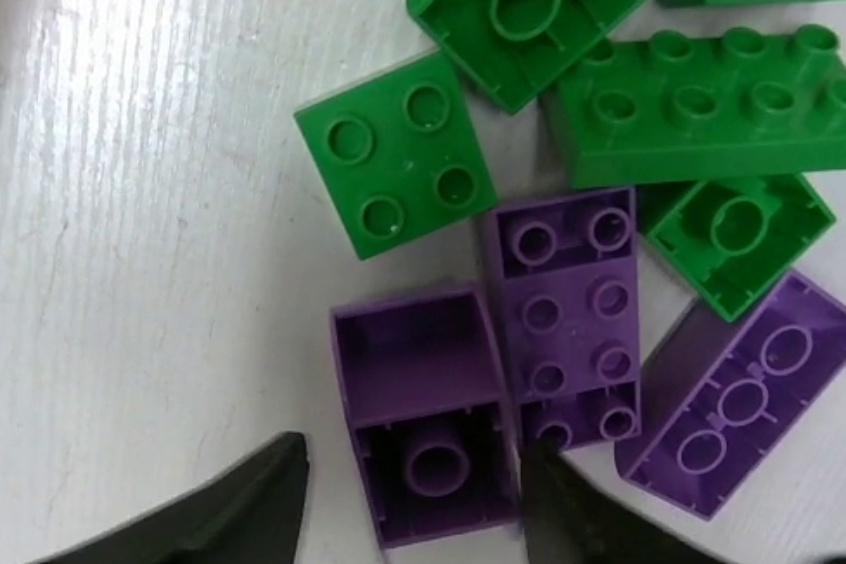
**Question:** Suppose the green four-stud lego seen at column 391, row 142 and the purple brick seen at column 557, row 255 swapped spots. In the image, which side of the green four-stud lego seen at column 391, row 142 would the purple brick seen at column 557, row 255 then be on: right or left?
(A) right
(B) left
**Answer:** B

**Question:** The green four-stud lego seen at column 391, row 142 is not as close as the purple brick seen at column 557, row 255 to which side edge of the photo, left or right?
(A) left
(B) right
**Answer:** B

